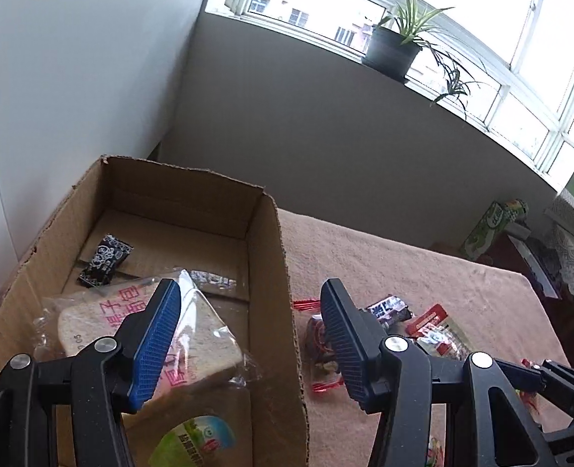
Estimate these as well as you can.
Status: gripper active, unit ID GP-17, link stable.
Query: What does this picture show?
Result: Robot grippers are over a table that holds an open cardboard box with packaged items in it and more packages beside it.
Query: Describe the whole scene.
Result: An open cardboard box containing a few packaged items sits on a pale table, with more colourful packets to its right. Black and blue gripper fingers reach in from the bottom of the view. Behind the table is a grey wall with windows above it and a potted plant on the ledge.
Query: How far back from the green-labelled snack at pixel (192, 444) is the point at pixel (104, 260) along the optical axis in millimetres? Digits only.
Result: 77
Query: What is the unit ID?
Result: GP-17
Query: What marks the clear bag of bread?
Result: Red or pink printing
